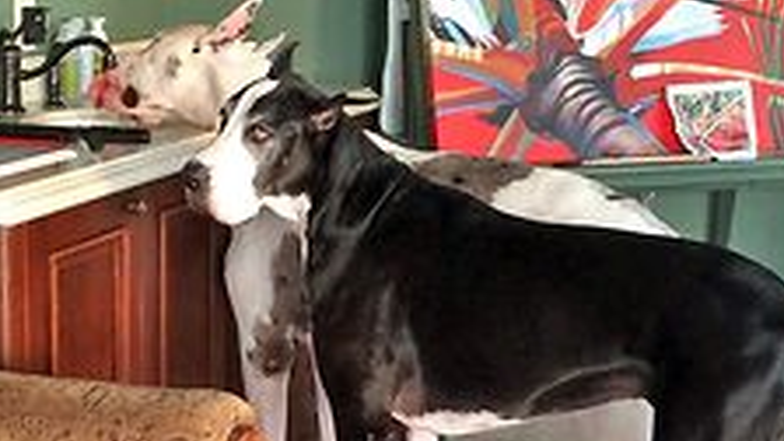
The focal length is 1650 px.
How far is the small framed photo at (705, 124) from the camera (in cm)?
437.7
